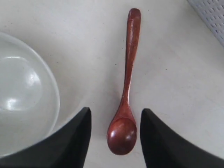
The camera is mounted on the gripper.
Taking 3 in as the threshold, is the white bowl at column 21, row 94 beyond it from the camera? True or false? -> true
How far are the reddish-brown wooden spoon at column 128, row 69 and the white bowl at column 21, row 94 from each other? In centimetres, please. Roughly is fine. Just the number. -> 13
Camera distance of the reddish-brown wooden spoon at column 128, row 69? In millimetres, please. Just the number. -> 214
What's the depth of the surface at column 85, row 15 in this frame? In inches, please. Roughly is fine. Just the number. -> 8
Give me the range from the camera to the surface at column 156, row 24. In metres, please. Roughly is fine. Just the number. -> 0.21
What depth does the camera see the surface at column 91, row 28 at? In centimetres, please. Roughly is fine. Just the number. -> 20
